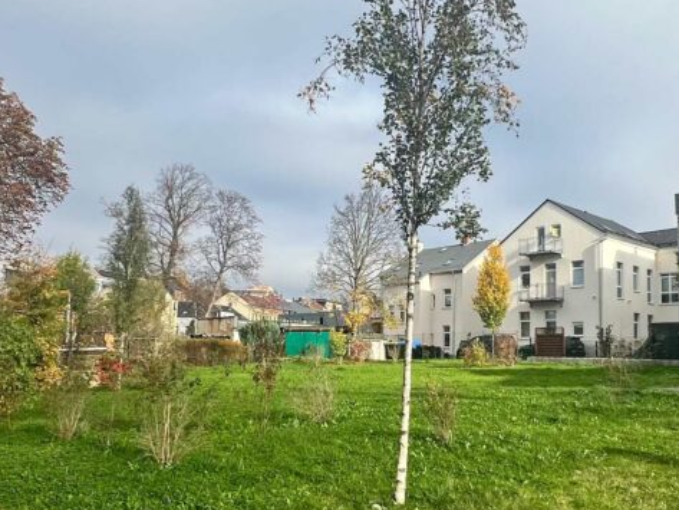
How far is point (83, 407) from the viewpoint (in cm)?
988

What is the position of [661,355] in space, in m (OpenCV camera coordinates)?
(17.75, 5.53, 32.47)

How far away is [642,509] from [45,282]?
14606mm

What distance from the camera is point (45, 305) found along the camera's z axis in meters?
15.4

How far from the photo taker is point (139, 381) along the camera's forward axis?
8887 millimetres

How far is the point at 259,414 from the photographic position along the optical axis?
1050 centimetres

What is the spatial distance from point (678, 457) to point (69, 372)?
379 inches

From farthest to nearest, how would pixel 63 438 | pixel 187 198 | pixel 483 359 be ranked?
pixel 187 198 → pixel 483 359 → pixel 63 438

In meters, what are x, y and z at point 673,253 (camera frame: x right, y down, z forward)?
(23.14, -0.12, 41.00)

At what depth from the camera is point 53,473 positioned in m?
7.12

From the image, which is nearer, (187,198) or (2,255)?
(2,255)

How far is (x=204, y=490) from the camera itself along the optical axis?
6.04 m

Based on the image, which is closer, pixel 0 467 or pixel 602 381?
pixel 0 467

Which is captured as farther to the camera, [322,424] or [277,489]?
[322,424]

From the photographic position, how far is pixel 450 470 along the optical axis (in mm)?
6706

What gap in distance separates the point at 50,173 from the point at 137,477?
459 inches

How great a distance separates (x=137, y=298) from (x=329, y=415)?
84.7ft

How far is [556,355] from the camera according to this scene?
37.9m

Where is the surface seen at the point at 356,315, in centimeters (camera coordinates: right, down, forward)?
(125, 411, 4202)

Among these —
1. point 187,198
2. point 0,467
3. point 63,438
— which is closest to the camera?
point 0,467

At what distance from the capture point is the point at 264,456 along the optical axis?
749 centimetres

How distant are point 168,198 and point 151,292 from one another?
12.6m

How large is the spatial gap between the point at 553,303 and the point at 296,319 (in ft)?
138
